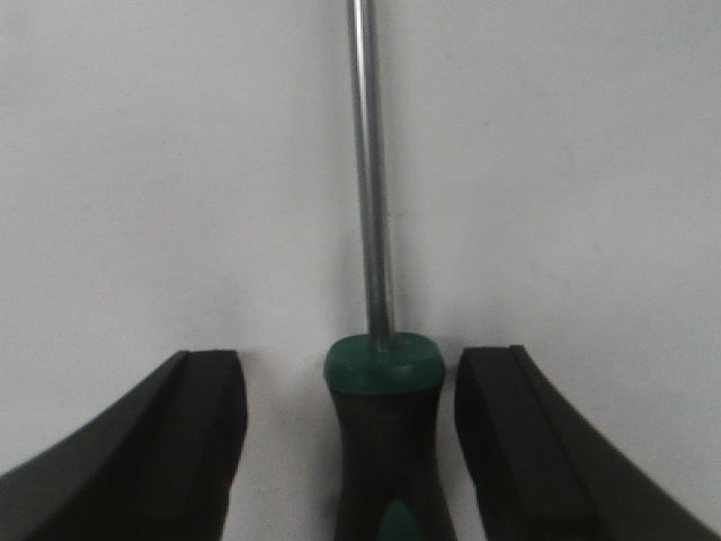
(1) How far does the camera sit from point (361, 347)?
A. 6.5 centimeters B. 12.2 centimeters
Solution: B.
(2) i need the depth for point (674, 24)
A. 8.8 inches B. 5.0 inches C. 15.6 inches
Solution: B.
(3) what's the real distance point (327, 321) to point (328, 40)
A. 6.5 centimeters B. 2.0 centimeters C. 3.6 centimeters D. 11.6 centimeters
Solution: A.
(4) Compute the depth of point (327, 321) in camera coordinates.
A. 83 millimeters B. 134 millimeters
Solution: B.
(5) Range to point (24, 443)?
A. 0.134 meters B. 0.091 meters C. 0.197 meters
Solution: A.
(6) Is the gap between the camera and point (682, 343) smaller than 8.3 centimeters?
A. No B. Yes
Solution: A.
